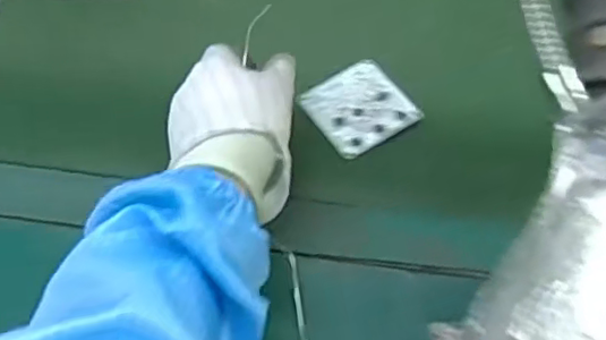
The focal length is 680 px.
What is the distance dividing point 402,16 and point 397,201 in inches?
6.04

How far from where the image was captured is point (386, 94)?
51.8 centimetres

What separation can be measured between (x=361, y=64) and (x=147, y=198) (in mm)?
258

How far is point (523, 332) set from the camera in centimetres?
24.7

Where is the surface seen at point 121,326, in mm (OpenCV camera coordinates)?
(-71, 62, 286)

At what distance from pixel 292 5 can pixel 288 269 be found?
269 mm

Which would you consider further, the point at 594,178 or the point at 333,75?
the point at 333,75

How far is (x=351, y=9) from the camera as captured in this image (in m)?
0.573

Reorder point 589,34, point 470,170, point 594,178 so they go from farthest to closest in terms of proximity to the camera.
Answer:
point 470,170
point 589,34
point 594,178

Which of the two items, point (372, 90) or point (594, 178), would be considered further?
point (372, 90)

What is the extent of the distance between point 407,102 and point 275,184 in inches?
5.93

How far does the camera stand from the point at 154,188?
33.6 cm

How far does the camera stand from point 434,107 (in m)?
0.505

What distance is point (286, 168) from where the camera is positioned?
403mm

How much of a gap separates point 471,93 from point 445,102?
0.83 inches

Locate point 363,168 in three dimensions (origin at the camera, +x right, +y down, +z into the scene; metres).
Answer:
(0.047, -0.002, 0.526)

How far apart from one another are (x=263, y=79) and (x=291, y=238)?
148 millimetres

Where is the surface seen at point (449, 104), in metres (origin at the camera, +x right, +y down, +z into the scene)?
(0.110, -0.049, 0.499)

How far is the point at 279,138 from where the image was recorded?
1.300 feet

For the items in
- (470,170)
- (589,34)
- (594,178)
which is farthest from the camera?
(470,170)

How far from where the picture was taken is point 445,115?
50.1 cm

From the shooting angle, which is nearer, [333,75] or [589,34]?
[589,34]

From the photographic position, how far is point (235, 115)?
15.40 inches
